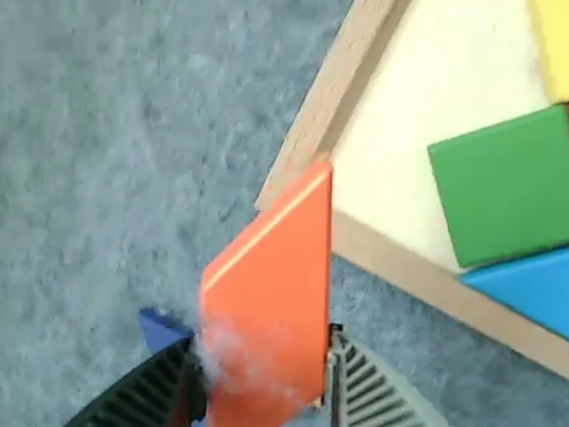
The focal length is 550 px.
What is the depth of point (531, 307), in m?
0.153
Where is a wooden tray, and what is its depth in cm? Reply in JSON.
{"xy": [430, 63], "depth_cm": 15.1}
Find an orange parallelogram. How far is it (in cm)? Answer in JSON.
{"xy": [264, 289], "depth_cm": 11.2}
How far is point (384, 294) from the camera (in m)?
0.172
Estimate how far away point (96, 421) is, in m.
0.094
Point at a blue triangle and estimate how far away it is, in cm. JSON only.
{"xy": [552, 286], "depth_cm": 15.0}
